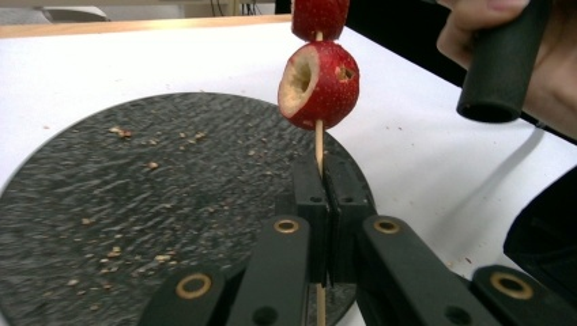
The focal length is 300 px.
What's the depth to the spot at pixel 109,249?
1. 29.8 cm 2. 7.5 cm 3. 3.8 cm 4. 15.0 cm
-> 4
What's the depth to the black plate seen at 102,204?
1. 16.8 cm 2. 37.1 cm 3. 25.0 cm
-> 1
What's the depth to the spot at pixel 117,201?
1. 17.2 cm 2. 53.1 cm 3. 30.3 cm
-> 1
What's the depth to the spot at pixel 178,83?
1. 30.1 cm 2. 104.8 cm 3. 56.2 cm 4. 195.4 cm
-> 1
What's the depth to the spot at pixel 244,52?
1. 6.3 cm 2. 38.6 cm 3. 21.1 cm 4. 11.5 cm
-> 2
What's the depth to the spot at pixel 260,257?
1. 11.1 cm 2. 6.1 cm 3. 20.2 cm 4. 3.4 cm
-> 2
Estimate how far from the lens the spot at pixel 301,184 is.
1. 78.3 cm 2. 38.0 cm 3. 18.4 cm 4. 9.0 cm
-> 4
